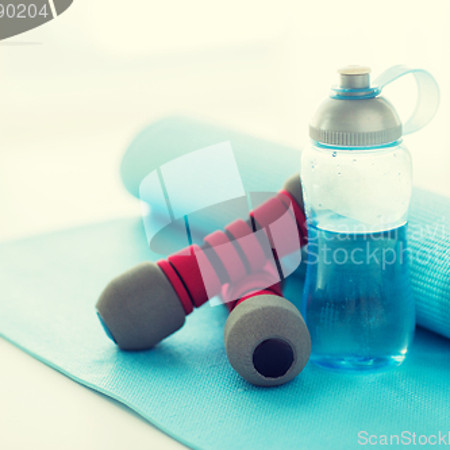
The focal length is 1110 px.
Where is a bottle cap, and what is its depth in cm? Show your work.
Position in the image: (370, 110)
Edges: (310, 125), (438, 92)
Span in pixels = √((438 - 310)² + (125 - 92)²) = 132 px
True span ≈ 8.5 cm
Distance = focal length × true span / span in pixels = 1110 × 8.5 / 132 = 71.5 cm
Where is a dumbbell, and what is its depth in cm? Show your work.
Position in the image: (237, 284)
Edges: (102, 322), (304, 241)
Span in pixels = √((304 - 102)² + (322 - 241)²) = 218 px
True span ≈ 14.9 cm
Distance = focal length × true span / span in pixels = 1110 × 14.9 / 218 = 75.9 cm
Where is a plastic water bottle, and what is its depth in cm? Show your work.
Position in the image: (361, 220)
Edges: (353, 369), (369, 69)
Span in pixels = √((369 - 353)² + (369 - 69)²) = 300 px
True span ≈ 20.0 cm
Distance = focal length × true span / span in pixels = 1110 × 20.0 / 300 = 74.0 cm
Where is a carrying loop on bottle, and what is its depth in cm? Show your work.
Position in the image: (423, 95)
Edges: (396, 66), (430, 120)
Span in pixels = √((430 - 396)² + (120 - 66)²) = 64 px
True span ≈ 4.4 cm
Distance = focal length × true span / span in pixels = 1110 × 4.4 / 64 = 76.3 cm
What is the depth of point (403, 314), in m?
0.747
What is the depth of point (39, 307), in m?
0.860
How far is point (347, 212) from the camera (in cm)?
73.6
